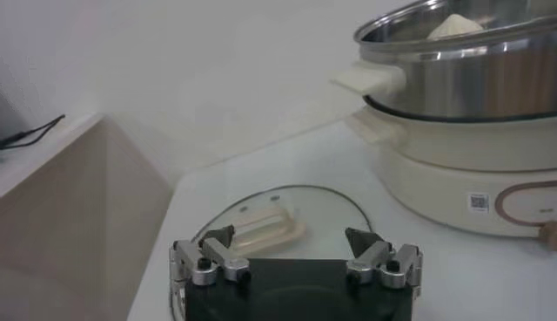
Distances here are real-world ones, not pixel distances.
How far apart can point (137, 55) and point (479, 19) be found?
0.58 meters

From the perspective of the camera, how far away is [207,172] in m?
0.67

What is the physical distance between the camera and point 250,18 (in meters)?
0.55

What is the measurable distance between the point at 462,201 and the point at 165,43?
559 millimetres

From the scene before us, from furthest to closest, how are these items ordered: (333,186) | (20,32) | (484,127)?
(20,32) > (333,186) > (484,127)

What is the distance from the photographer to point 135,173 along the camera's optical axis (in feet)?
2.23

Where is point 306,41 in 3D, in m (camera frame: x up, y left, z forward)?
(0.244, -0.055, 0.583)

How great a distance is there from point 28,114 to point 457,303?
799mm

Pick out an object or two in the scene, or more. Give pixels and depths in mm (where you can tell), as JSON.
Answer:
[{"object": "cover", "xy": [287, 208]}, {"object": "steamer", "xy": [469, 87], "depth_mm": 236}]

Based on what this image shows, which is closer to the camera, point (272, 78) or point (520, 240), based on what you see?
point (520, 240)

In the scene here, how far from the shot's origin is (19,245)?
2.417 ft

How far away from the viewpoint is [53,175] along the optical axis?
0.66 metres

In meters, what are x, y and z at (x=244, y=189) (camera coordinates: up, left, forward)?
(-0.054, 0.068, 0.556)

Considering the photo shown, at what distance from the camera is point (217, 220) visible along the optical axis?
1.620 feet

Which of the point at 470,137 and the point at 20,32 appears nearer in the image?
the point at 470,137

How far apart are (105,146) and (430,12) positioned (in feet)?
2.21

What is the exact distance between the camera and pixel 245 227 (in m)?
0.38

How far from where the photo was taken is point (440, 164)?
300 mm
